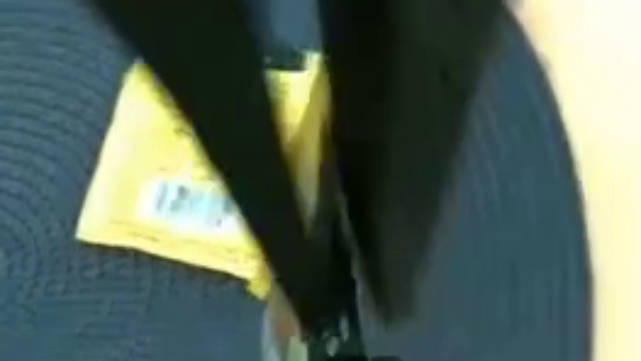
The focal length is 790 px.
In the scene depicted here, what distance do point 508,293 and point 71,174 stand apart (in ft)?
0.45

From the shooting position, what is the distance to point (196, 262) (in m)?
0.23

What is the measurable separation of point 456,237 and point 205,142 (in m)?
0.16

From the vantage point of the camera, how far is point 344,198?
0.11 meters

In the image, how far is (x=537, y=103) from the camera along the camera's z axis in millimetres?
253

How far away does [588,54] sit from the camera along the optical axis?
260 mm

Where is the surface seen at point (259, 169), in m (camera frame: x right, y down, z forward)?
(-0.007, -0.001, 0.096)

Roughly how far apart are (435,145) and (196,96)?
3.0 centimetres

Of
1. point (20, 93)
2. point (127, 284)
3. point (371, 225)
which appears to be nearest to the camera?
point (371, 225)

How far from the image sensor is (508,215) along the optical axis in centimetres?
24.1

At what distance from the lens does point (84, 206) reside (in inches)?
9.62

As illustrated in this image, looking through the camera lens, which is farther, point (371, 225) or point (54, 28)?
point (54, 28)

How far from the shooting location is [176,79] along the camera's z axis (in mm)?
87

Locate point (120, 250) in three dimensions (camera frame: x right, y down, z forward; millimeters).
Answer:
(-61, 21, 239)

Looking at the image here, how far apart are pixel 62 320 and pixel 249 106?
6.50 inches

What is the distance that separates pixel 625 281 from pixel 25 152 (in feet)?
0.62

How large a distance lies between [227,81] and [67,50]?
0.627 ft

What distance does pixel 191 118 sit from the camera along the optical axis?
0.09 meters

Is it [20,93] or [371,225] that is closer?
[371,225]

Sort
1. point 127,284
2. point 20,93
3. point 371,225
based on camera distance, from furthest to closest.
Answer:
point 20,93 → point 127,284 → point 371,225

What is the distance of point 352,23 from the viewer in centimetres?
10.4

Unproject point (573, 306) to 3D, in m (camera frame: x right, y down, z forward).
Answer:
(0.074, 0.037, 0.232)

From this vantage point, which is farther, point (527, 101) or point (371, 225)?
point (527, 101)
